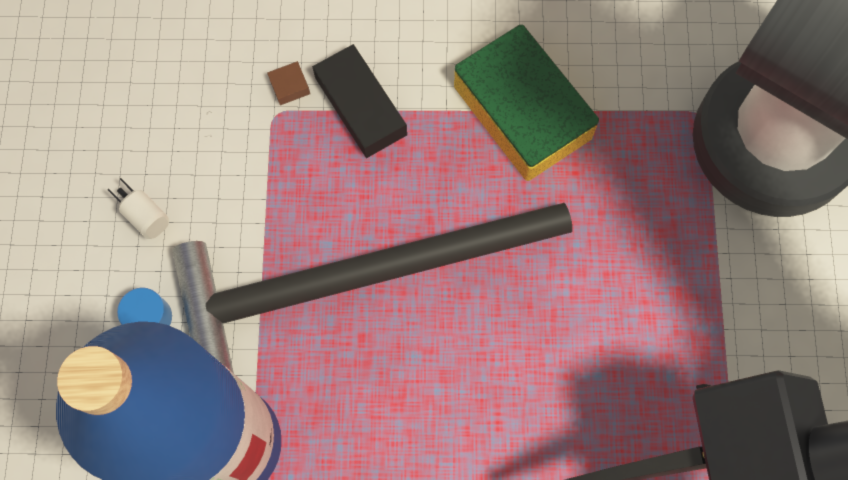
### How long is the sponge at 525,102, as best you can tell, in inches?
4.4

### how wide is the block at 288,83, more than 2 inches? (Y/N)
N

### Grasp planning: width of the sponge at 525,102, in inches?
2.9

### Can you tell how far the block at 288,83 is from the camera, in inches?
32.9

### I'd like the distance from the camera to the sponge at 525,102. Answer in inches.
31.5

